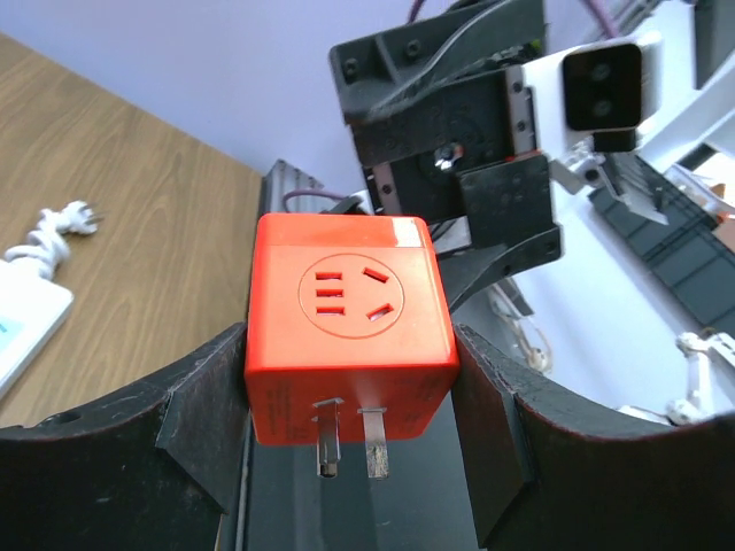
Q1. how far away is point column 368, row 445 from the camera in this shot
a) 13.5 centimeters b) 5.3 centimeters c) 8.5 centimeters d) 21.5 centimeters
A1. a)

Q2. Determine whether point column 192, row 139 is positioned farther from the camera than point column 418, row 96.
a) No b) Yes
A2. b)

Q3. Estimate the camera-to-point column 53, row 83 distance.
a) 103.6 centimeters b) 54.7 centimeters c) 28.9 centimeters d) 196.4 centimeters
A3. b)

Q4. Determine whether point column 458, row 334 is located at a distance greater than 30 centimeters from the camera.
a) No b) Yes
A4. a)

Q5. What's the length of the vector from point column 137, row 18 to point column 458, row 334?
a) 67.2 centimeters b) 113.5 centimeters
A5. a)

